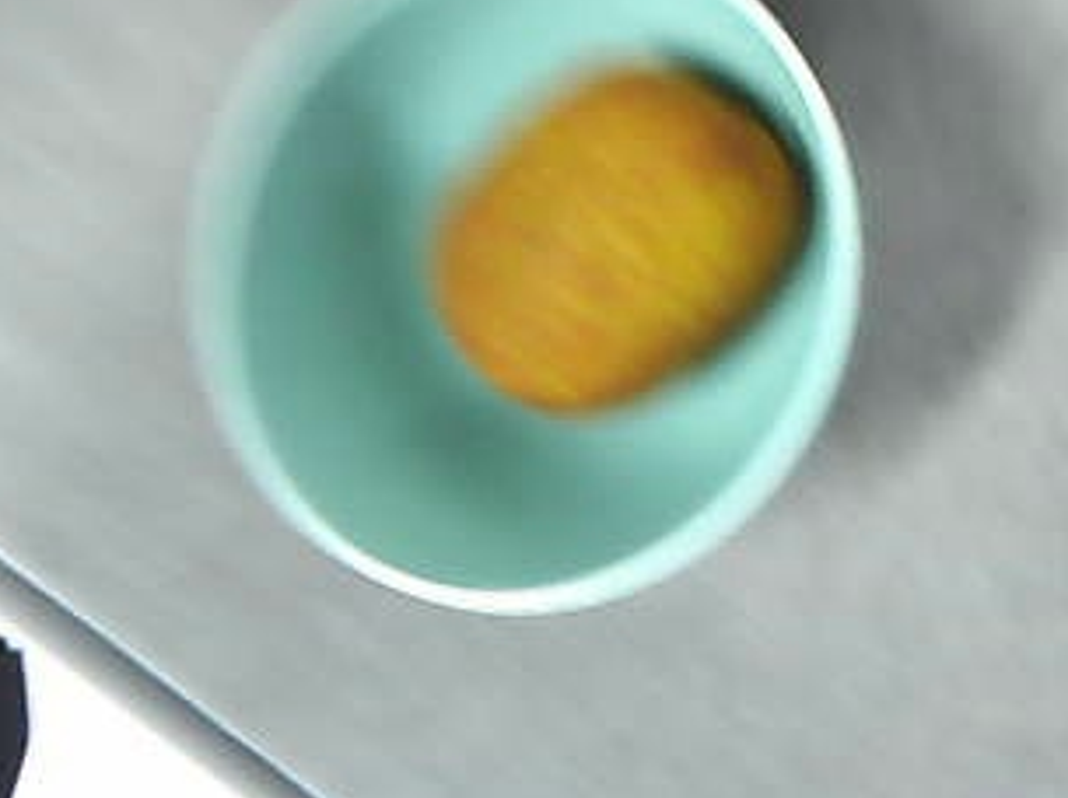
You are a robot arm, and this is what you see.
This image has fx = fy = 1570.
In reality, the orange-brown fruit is 7cm wide.
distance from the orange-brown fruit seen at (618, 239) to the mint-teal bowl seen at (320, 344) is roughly 7cm
